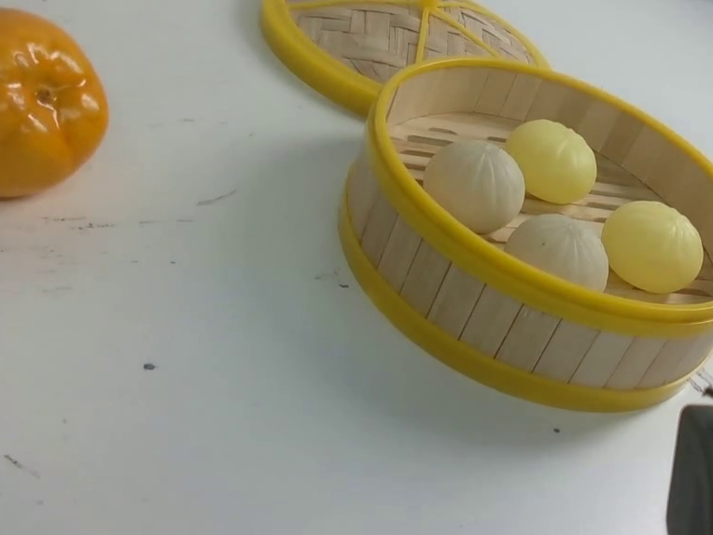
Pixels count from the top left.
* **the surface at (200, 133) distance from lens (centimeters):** 47.6
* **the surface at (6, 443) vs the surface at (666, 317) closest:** surface at (6, 443)
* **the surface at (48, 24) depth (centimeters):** 38.0
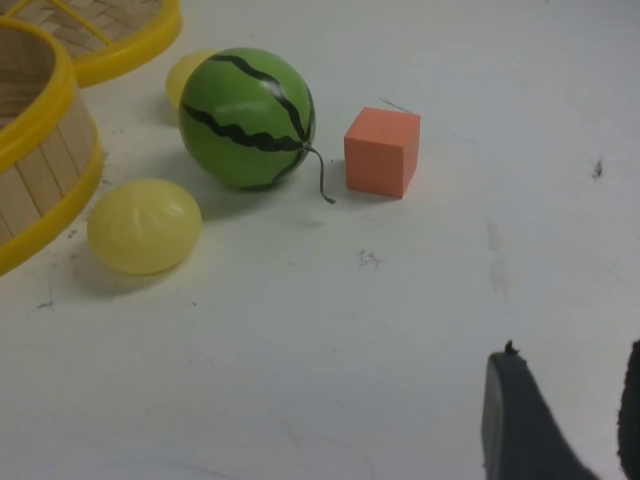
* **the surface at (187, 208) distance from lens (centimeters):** 31.5
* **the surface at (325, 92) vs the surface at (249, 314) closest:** surface at (249, 314)
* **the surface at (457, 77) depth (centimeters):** 43.6
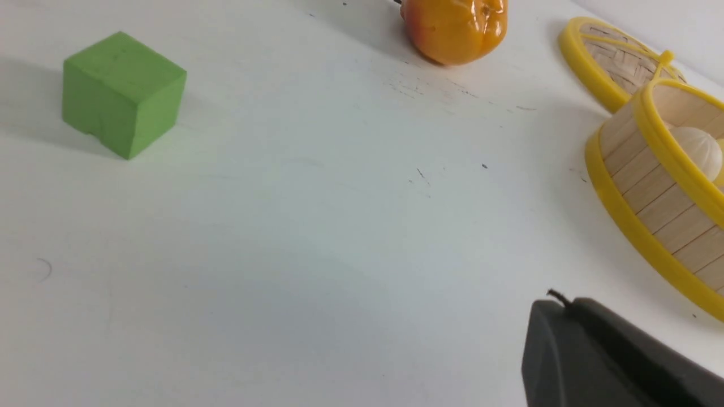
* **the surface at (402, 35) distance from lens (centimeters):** 42.5
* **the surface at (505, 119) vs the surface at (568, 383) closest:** surface at (568, 383)
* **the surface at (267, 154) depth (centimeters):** 26.9
